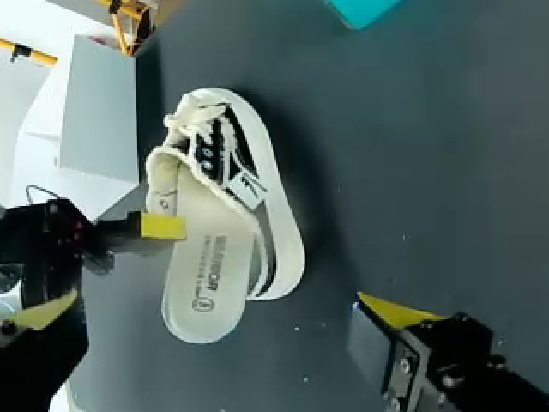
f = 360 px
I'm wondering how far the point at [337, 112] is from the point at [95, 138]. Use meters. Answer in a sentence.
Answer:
As the crow flies, the point at [95, 138] to the point at [337, 112] is 0.379 m.
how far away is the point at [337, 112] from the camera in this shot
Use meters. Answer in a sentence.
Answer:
The point at [337, 112] is at a depth of 0.339 m.
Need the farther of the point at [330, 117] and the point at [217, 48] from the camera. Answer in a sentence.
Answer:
Checking the point at [330, 117] against the point at [217, 48], the farther from the camera turns out to be the point at [217, 48].
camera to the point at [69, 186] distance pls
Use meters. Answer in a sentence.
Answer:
The photo places the point at [69, 186] at a depth of 0.502 m.
